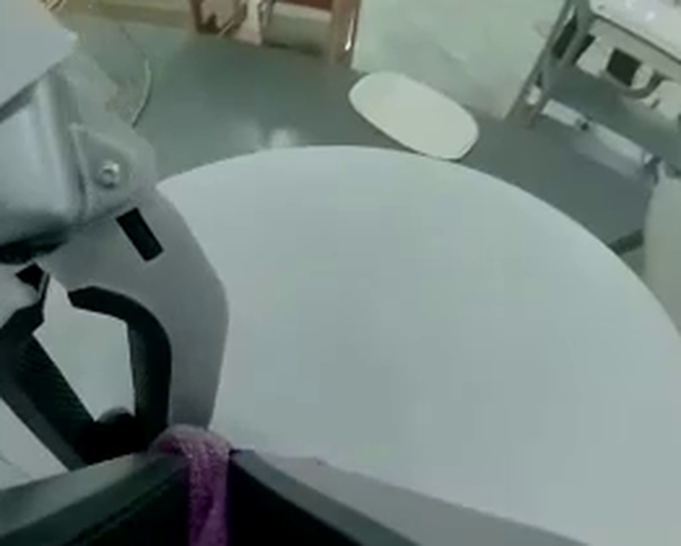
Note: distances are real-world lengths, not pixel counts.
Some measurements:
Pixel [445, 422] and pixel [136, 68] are 1.544 m apart.
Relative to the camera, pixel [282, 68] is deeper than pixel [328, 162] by 1.036 m.
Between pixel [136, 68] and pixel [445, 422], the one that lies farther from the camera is pixel [136, 68].
